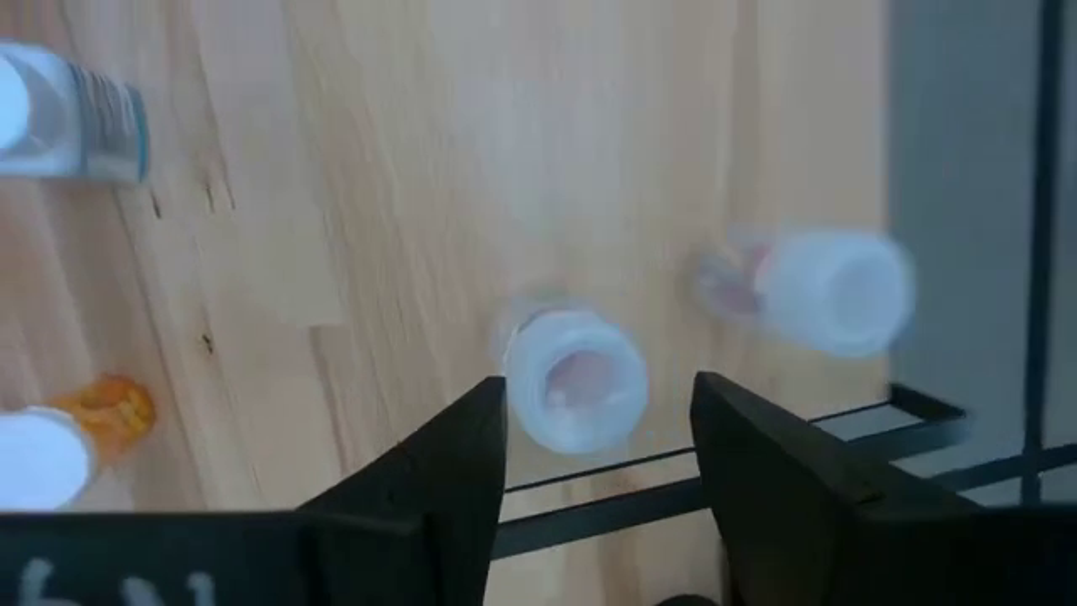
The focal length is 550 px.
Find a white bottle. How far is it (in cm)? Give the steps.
Location: (73, 111)
Endpoints: (70, 176), (76, 67)
Size in the image = √((76 − 70)² + (176 − 67)²) = 109 px
Actual size ≈ 4.4 cm
Depth = focal length × actual size / size in the image = 550 × 4.4 / 109 = 22.2 cm
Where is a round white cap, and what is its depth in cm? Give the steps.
Location: (12, 85)
Endpoints: (15, 68), (15, 143)
Size in the image = 143 − 68 = 75 px
Actual size ≈ 2.6 cm
Depth = focal length × actual size / size in the image = 550 × 2.6 / 75 = 19.1 cm
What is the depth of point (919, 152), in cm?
109.2
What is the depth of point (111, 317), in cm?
28.7
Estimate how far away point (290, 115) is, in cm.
28.9
